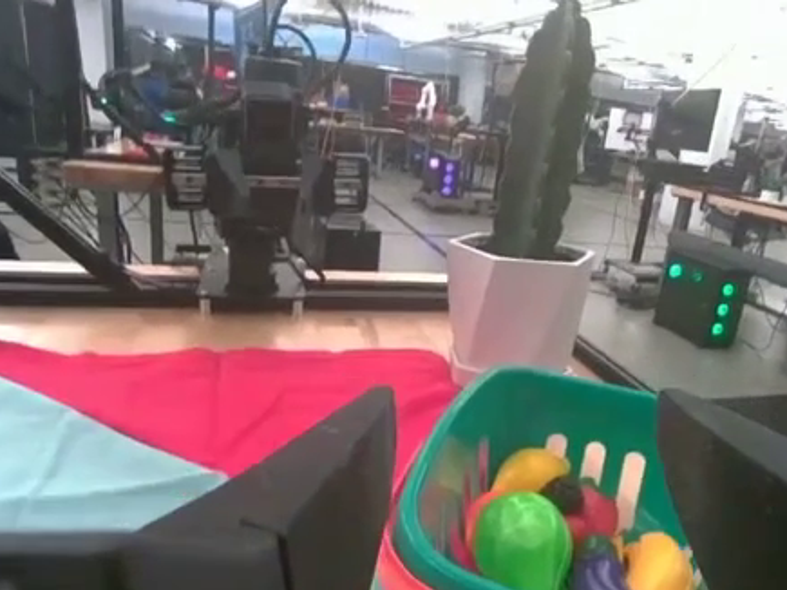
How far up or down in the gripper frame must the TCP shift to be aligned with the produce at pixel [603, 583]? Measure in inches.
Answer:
down 6.2
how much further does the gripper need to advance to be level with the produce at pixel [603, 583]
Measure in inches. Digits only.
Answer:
4.8
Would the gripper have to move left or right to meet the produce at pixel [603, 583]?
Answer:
right
